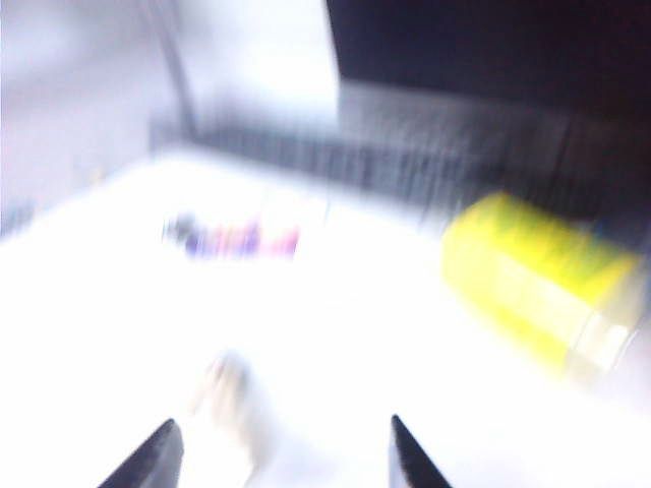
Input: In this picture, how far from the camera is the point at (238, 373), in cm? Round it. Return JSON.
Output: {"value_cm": 29}
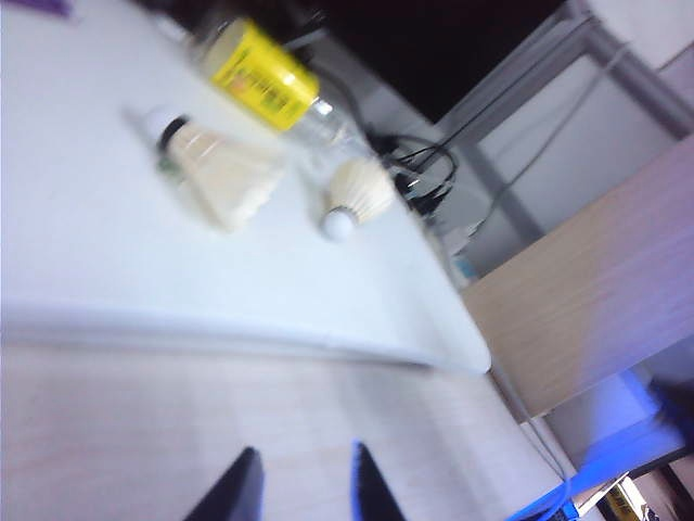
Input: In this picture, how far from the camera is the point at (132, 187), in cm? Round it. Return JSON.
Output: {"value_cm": 27}
